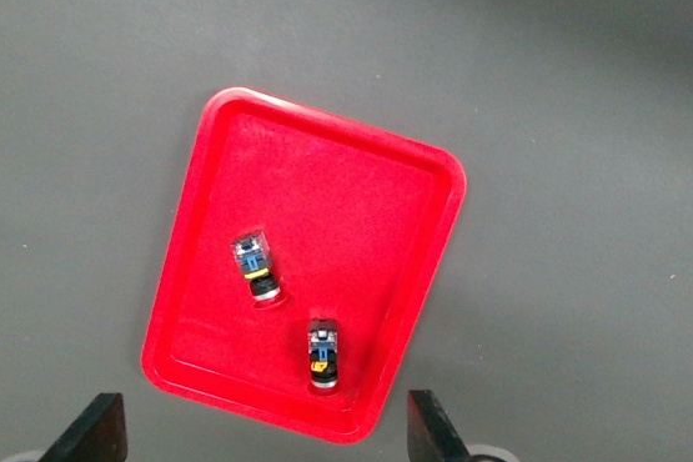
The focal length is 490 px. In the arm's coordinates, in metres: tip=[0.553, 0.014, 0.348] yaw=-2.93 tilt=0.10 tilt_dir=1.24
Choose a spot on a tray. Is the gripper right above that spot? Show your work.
Tray: pixel (332, 197)
Going straight down, the gripper lands at: (306, 240)
Error right in the image ≈ 0.028 m
Error up in the image ≈ 0.044 m
Image right, in the arm's axes = (cos(yaw), sin(yaw)) = (cos(-2.93), sin(-2.93)) = (-0.978, -0.210)
Image up, in the arm's axes = (-sin(yaw), cos(yaw)) = (0.210, -0.978)
Move = error right × image right + error up × image up = 0.028 × (-0.978, -0.210) + 0.044 × (0.210, -0.978) = (-0.018, -0.049) m
Target = tip + move = (0.553, 0.014) + (-0.018, -0.049) = (0.535, -0.035) m
Length of the move = √((-0.018)² + (-0.049)²) = 0.052 m
Lined up (within 0.02 m)? 0.052 ≥ 0.02, so no
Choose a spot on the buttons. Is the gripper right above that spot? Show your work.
Buttons: pixel (255, 270)
Going straight down, the gripper lands at: (306, 240)
Error right in the image ≈ -0.050 m
Error up in the image ≈ -0.023 m
Image right, in the arm's axes = (cos(yaw), sin(yaw)) = (cos(-2.93), sin(-2.93)) = (-0.978, -0.210)
Image up, in the arm's axes = (-sin(yaw), cos(yaw)) = (0.210, -0.978)
Move = error right × image right + error up × image up = -0.050 × (-0.978, -0.210) + (-0.023) × (0.210, -0.978) = (0.044, 0.033) m
Target = tip + move = (0.553, 0.014) + (0.044, 0.033) = (0.597, 0.047) m
Length of the move = √(0.044² + 0.033²) = 0.055 m
Lined up (within 0.02 m)? 0.055 ≥ 0.02, so no
